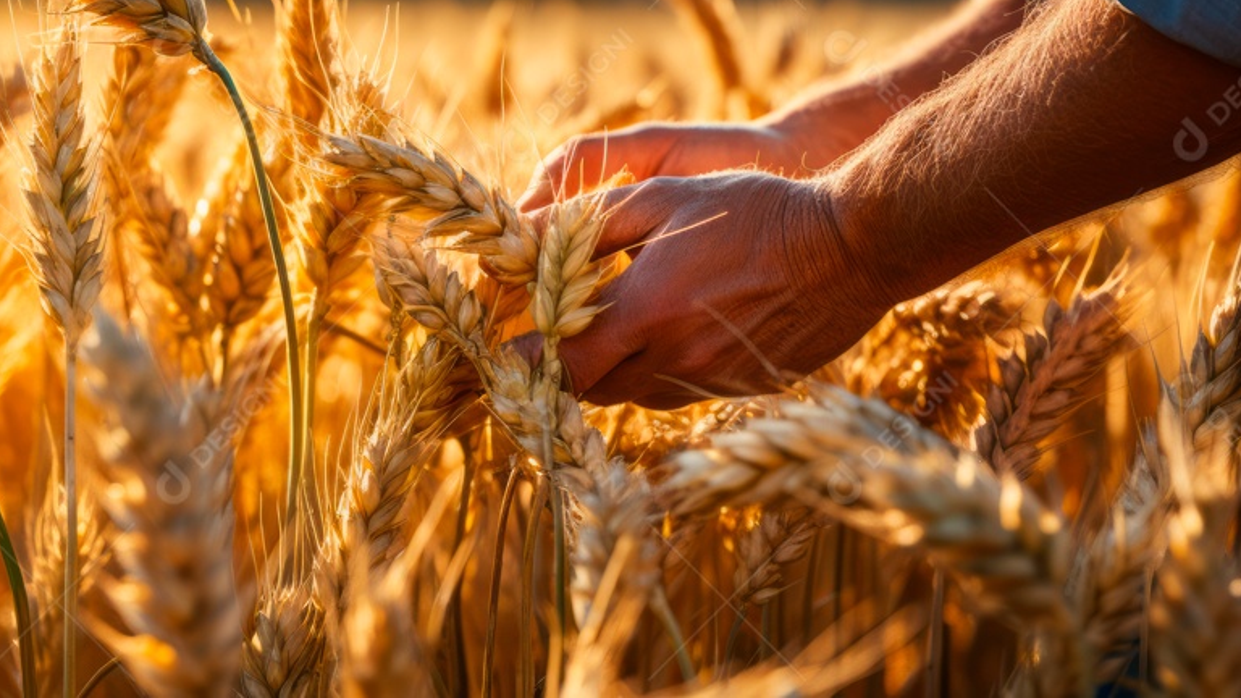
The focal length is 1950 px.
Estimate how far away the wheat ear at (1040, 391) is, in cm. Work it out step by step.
Edges: (1118, 280), (982, 460)
True size ~ 8.9 cm
Apparent size = sqrt((1118 - 982)**2 + (460 - 280)**2) = 226 px
Depth = focal length * true size / apparent size = 1950 * 8.9 / 226 = 76.8 cm
